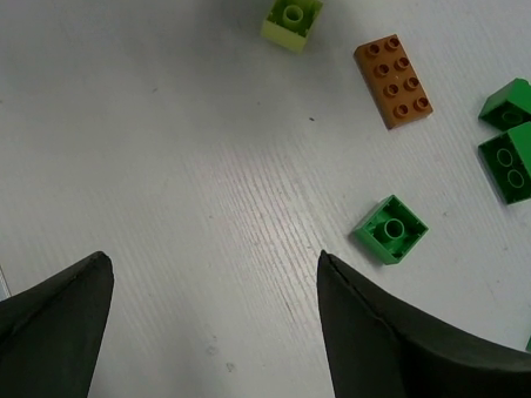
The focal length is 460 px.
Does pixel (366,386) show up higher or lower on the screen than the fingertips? In the image, pixel (366,386) appears lower than the fingertips.
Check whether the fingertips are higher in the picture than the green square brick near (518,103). No.
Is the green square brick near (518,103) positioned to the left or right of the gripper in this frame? right
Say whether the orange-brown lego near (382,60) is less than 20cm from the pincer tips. No
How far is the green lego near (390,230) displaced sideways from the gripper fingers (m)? Just about 0.108m right.
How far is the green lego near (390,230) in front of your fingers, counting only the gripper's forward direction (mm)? Roughly 99mm.
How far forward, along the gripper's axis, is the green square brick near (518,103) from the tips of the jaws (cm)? I'd say 16.8cm.
